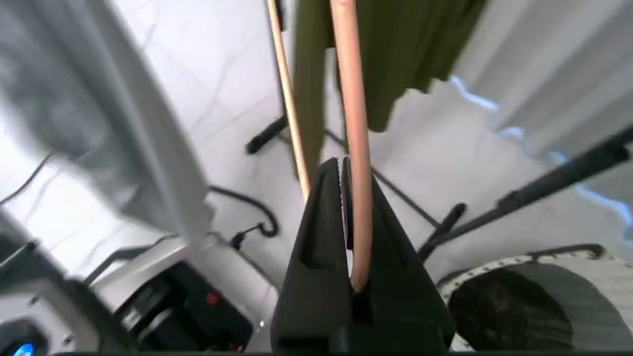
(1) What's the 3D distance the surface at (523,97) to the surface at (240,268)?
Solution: around 1110mm
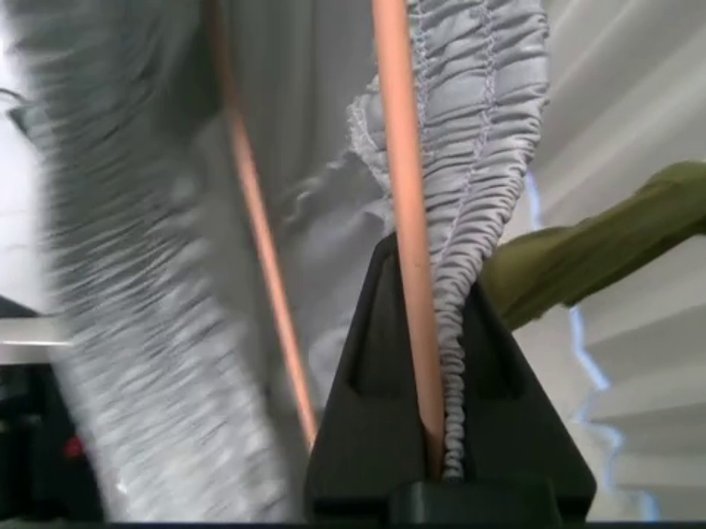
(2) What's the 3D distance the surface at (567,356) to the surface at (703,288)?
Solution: around 453mm
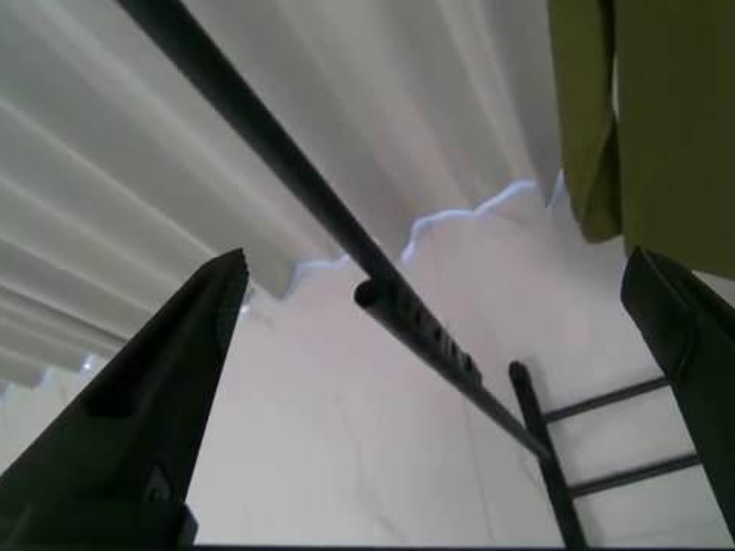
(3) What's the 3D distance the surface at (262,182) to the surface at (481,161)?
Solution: around 540mm
